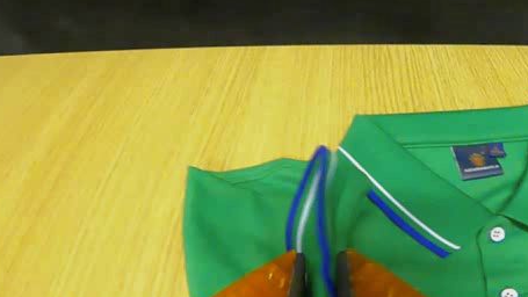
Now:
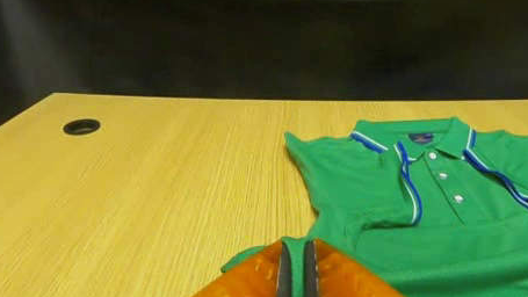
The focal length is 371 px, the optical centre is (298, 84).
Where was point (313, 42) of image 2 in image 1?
out of view
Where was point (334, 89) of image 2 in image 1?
[337, 27]
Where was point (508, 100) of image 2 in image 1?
out of view
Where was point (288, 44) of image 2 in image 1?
out of view
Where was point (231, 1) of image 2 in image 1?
out of view
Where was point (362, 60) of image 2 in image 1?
out of view
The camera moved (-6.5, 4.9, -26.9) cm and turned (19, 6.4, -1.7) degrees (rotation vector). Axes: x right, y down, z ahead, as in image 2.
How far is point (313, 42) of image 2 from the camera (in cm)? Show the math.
Match in image 1: out of view, so can't triangulate
Estimated depth ≈ 61.9 cm
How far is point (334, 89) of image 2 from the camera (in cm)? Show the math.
Match in image 1: (337, 27)
Lens distortion: too large to triangulate
Estimated depth ≈ 64.3 cm
